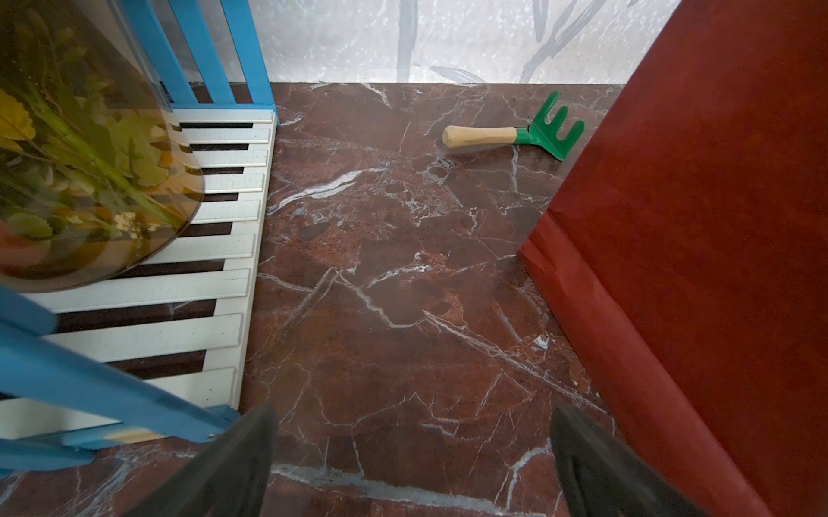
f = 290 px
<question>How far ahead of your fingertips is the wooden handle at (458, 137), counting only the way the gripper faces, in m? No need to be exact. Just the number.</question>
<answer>0.27</answer>
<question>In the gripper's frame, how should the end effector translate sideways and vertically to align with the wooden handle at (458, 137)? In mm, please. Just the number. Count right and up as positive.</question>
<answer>[50, 55]</answer>
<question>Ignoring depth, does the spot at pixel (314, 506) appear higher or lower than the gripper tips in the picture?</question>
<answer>lower</answer>
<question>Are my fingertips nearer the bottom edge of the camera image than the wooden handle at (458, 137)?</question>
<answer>yes</answer>
